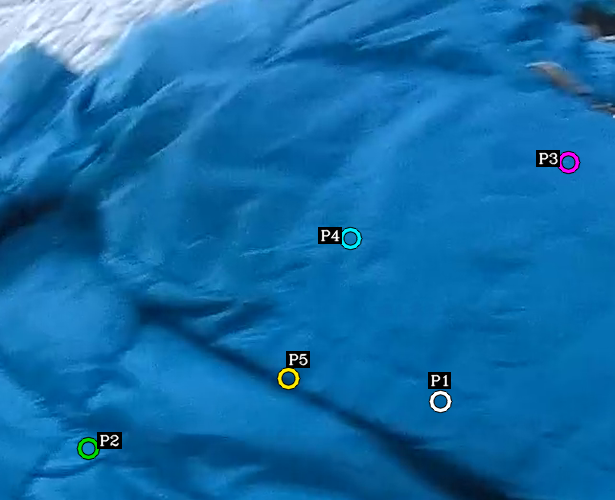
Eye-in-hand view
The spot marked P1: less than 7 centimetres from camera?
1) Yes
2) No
2) No
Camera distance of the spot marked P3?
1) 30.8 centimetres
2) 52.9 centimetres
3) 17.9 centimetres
3) 17.9 centimetres
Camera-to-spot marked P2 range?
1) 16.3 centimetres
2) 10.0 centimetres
1) 16.3 centimetres
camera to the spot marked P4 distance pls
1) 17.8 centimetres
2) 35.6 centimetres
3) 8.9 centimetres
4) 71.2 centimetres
1) 17.8 centimetres
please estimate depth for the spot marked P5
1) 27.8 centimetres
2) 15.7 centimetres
2) 15.7 centimetres
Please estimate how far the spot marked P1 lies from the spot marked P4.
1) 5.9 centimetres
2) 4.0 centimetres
1) 5.9 centimetres
